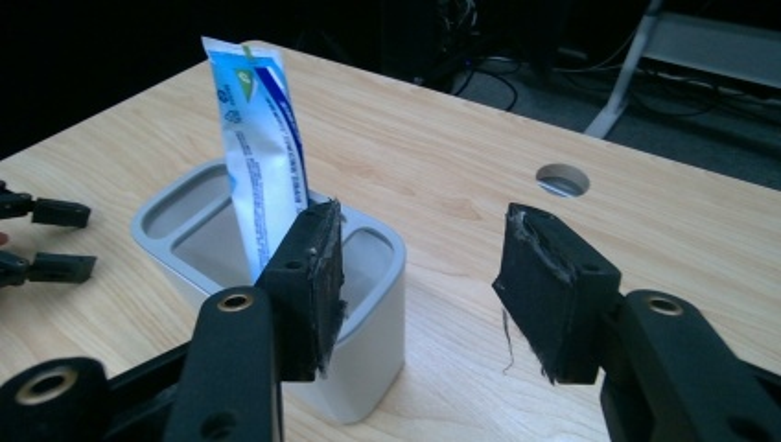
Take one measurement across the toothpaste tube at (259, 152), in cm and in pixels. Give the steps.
Real size ~ 4.2 cm
Opposite edges: (224, 159), (300, 145)
Size in the image = sqrt((300 - 224)**2 + (159 - 145)**2) = 77 px
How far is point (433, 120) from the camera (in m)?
0.466
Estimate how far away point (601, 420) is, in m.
0.240
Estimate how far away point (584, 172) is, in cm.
39.3
